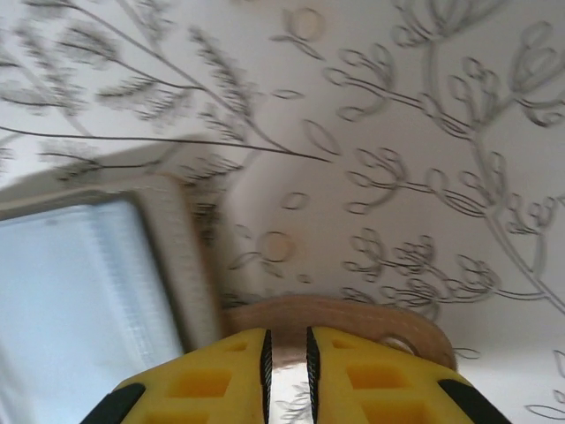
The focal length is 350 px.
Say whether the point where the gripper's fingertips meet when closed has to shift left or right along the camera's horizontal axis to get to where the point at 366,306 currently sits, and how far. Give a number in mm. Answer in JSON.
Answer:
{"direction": "right", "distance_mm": 20}

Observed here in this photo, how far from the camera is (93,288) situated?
94mm

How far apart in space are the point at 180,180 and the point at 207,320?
3.9 centimetres

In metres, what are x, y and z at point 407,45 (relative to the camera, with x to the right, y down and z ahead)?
(0.027, -0.037, 0.077)

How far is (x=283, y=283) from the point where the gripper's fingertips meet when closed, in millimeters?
16

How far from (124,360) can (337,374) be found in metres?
0.067

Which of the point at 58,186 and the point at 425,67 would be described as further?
the point at 58,186

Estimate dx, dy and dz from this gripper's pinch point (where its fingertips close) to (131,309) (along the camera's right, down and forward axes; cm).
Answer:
(-4.3, -0.9, 0.0)

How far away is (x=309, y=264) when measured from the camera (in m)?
0.093

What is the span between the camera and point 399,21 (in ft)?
0.248

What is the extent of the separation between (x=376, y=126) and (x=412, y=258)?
1.36 inches

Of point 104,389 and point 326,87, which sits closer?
point 326,87

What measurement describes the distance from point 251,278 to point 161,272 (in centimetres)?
2.4

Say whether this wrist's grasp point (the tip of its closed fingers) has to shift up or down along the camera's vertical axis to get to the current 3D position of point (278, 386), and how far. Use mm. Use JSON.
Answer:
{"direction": "down", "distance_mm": 17}

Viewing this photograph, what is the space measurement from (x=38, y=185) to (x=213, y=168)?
0.054 metres

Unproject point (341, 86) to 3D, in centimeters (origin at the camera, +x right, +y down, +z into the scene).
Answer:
(1.3, -2.9, 8.1)

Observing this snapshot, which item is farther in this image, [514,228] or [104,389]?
[104,389]

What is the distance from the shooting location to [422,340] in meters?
0.087

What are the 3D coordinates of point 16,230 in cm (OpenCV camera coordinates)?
(-7.3, 0.5, 9.3)

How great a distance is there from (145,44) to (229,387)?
0.081 metres

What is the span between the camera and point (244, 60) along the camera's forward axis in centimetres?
8.3

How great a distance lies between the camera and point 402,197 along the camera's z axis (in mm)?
85

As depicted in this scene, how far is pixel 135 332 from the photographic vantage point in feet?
0.313

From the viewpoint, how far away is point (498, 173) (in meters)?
0.080

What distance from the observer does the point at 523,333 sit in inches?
3.48
